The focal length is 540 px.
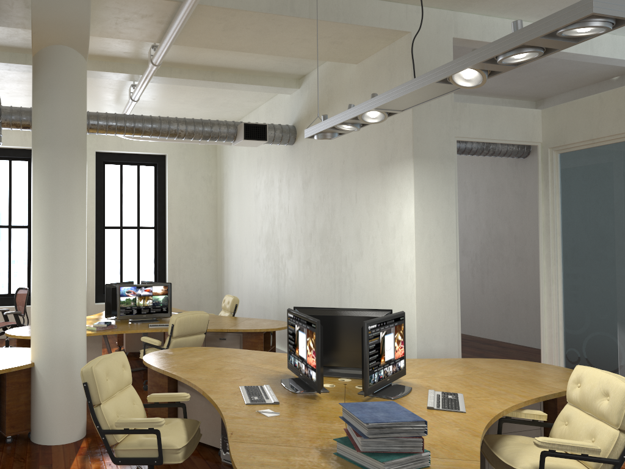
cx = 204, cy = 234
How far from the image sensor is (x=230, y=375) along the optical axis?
4.49 meters

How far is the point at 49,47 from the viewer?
5.08m

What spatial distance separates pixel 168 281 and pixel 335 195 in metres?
5.59

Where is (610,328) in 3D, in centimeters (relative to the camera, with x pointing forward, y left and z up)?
(564, -423, -98)

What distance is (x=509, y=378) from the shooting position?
4.34 meters

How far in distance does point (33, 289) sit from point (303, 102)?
5.15 meters

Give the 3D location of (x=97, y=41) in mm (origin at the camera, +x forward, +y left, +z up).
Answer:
(6883, 1353, 2449)

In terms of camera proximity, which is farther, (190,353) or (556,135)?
(556,135)

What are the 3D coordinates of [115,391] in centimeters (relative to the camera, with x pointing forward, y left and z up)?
(385, 63, -112)

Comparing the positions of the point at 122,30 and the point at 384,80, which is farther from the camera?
the point at 384,80

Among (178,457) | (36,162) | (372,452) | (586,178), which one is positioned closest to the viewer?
(372,452)

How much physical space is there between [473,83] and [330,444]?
243 centimetres

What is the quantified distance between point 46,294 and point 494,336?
363 inches

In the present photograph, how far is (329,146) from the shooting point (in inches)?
297

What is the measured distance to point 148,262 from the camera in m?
20.3

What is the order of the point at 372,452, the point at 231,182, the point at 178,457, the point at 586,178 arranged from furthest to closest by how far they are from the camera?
the point at 231,182
the point at 586,178
the point at 178,457
the point at 372,452

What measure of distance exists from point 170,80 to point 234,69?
0.95 metres

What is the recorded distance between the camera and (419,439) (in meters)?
2.56

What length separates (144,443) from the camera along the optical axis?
3.58 m

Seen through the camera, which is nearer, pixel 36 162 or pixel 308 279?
pixel 36 162

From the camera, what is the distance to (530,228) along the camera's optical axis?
9867mm

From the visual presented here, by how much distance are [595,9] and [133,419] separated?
3.38 m

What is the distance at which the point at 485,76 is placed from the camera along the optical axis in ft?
11.1
